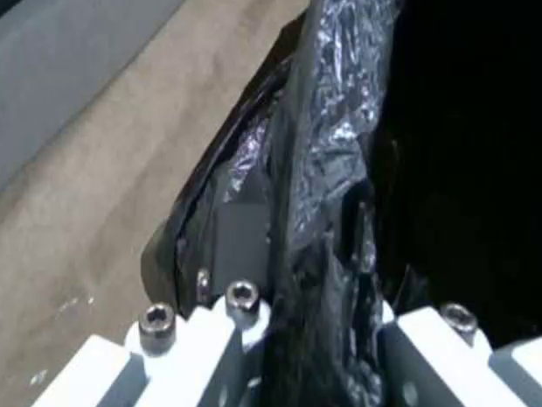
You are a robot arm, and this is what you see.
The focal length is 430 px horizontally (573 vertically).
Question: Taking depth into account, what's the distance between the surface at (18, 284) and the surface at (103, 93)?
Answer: Close to 307 mm.

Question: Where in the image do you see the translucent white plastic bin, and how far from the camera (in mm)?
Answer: This image doesn't seem to have a translucent white plastic bin in it.

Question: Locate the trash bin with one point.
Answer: (341, 143)

